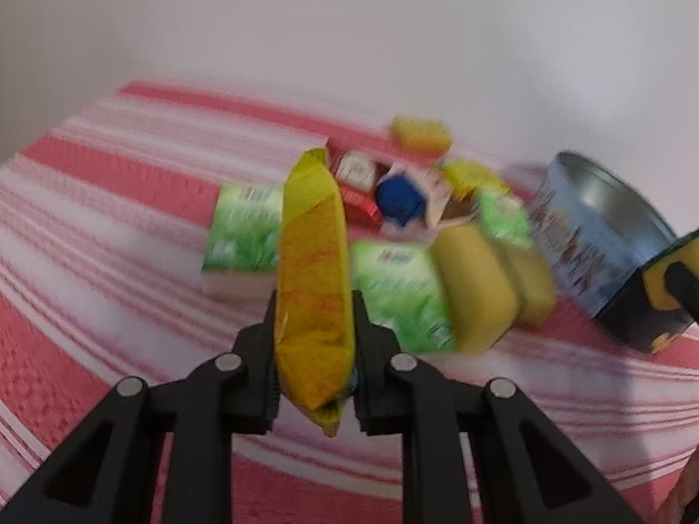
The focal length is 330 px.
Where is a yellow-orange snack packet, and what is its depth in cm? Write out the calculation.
Position in the image: (313, 259)
Edge pixels: (276, 292), (351, 292)
Apparent size = 351 - 276 = 75 px
Physical size ≈ 2.2 cm
Depth = focal length · physical size / apparent size = 330 · 2.2 / 75 = 9.7 cm
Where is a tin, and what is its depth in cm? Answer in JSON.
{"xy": [593, 238], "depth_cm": 19.0}
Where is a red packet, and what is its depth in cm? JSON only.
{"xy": [355, 174], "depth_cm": 23.9}
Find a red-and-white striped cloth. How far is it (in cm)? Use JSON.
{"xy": [59, 281], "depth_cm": 15.2}
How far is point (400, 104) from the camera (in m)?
0.390
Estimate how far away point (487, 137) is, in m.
0.382
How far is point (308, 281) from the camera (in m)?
0.094
